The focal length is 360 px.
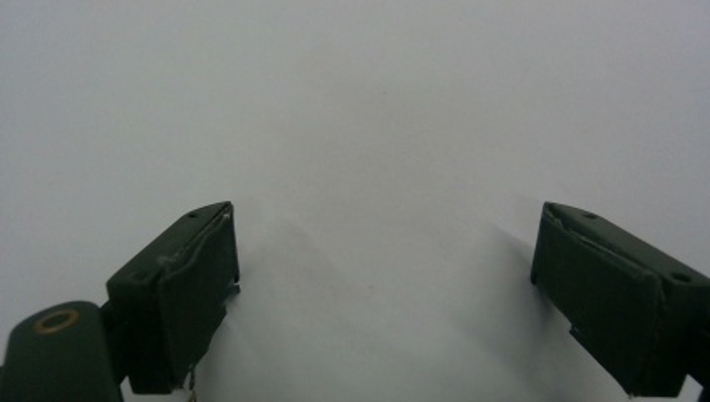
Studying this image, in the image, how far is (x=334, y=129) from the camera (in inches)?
5.13

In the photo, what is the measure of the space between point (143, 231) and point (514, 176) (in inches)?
4.79

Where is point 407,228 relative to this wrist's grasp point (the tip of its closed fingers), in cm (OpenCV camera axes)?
(0.8, 0.0, 0.1)

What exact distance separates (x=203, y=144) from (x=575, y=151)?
0.430 ft

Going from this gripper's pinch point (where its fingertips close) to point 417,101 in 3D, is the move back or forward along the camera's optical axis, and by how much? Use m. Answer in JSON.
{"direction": "forward", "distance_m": 0.024}

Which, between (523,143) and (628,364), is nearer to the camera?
(628,364)

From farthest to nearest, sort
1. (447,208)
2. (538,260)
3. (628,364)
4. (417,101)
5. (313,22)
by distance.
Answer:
(313,22), (417,101), (447,208), (538,260), (628,364)

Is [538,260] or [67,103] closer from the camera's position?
[538,260]

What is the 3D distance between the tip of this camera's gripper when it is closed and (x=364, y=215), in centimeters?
0.7

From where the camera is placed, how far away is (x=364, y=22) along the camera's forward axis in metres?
0.158

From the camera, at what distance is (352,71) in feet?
0.471

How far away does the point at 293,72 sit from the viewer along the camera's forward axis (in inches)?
5.66

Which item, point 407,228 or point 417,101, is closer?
point 407,228

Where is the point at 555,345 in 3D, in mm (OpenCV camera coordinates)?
(55, 39, 99)

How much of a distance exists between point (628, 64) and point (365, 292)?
0.143m

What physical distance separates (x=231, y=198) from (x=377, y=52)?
0.084 metres

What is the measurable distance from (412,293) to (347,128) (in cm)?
6.2

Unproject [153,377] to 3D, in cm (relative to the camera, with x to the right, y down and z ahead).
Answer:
(-3.5, 3.1, 6.4)

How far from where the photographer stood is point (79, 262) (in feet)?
0.354

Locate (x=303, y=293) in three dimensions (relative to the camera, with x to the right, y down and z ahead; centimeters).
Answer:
(-1.4, 2.6, 10.4)

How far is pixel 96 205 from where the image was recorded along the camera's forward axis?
11.7 cm

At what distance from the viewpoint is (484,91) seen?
140 millimetres

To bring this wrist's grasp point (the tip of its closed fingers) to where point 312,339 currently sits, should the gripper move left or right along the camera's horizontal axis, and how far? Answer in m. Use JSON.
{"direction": "left", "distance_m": 0.020}

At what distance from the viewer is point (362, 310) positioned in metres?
0.102

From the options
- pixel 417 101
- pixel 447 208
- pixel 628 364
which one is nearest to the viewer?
pixel 628 364

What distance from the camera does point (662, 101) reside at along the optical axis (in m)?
0.139

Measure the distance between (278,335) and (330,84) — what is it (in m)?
0.092
